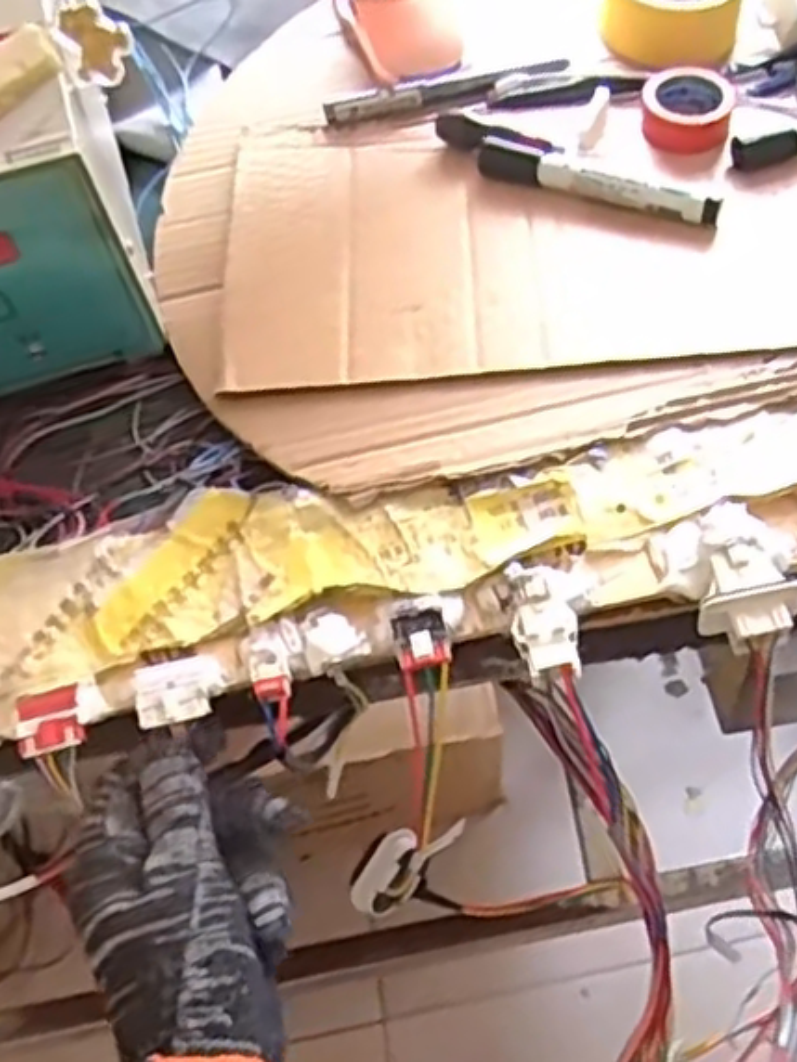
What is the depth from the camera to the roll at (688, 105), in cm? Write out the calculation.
Opposite edges: (640, 102), (736, 102)
Actual span parallel to the image plane: about 5.4 cm
Span in the image = 736 - 640 = 96 px
Focal length: about 1080 px
Distance from the camera = focal length * actual span / span in the image = 1080 * 5.4 / 96 = 60.8 cm
